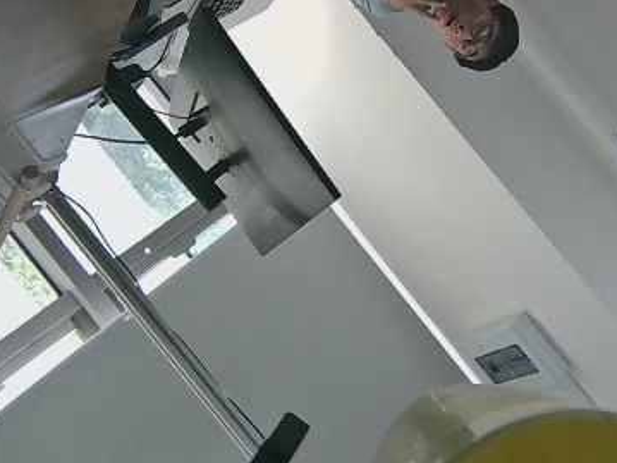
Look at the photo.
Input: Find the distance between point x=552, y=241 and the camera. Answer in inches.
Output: about 94.4 inches
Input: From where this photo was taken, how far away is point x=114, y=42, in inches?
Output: about 40.7 inches
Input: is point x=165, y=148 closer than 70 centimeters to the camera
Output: no
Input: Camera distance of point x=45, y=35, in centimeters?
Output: about 87.3 centimeters
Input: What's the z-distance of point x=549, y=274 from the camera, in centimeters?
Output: about 247.7 centimeters
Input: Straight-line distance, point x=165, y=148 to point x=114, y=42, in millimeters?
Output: about 264 millimeters
